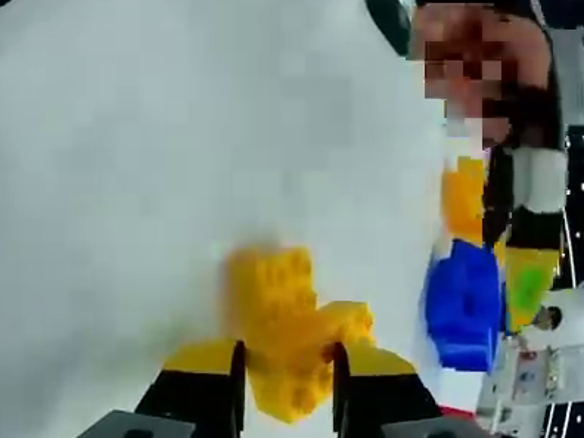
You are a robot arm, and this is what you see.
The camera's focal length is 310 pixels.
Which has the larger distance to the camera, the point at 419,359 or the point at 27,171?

I think the point at 419,359.

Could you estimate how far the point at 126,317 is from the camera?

About 100 millimetres.

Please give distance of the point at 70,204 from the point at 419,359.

Approximately 349 millimetres.

